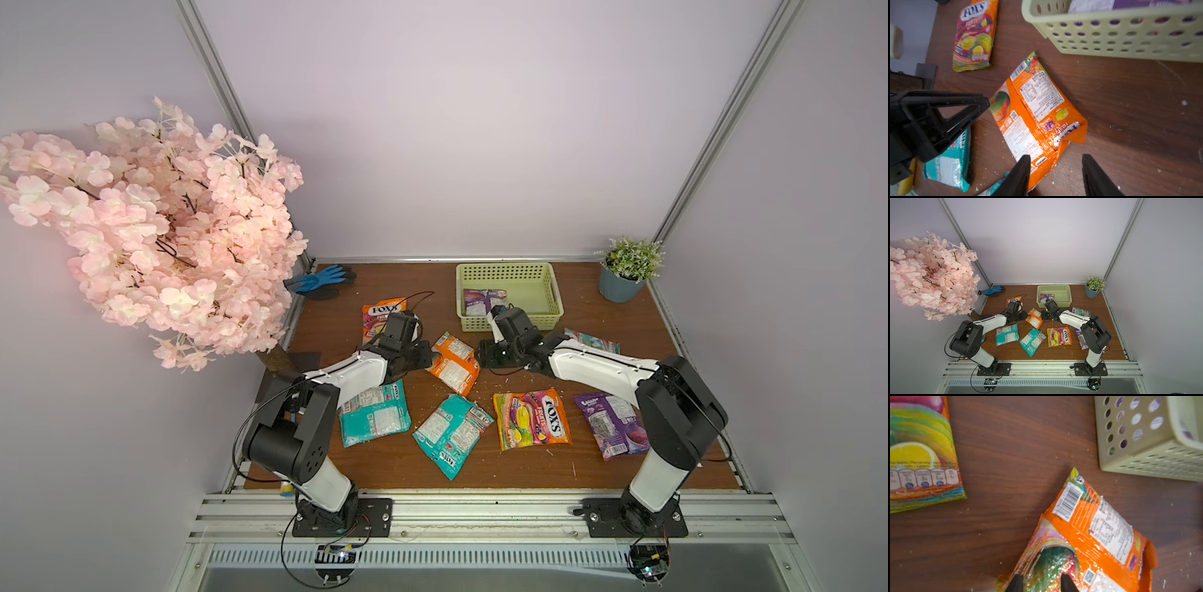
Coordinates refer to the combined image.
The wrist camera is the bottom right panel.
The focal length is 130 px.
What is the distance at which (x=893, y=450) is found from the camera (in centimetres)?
8.6

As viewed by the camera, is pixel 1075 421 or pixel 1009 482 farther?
pixel 1075 421

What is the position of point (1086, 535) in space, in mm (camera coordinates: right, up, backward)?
(41, -40, -136)

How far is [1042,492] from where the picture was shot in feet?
0.480

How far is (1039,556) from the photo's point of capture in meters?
0.113

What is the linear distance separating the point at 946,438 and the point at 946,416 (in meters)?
0.017

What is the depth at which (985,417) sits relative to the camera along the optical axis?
0.132m

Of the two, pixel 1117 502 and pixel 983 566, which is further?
pixel 1117 502

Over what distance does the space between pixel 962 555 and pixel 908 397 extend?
0.392ft

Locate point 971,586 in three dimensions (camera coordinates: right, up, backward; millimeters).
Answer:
(-64, -75, -106)

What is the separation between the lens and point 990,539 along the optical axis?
0.385ft

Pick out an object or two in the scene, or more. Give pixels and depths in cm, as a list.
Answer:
- pale green basket (1137,461): 15.1 cm

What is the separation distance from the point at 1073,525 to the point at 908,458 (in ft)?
0.468

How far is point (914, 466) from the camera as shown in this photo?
90 millimetres

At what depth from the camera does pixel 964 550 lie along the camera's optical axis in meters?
0.108

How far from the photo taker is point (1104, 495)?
0.597 ft

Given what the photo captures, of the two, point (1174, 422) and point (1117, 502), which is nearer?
point (1174, 422)

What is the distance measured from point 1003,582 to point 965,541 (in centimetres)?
4.7
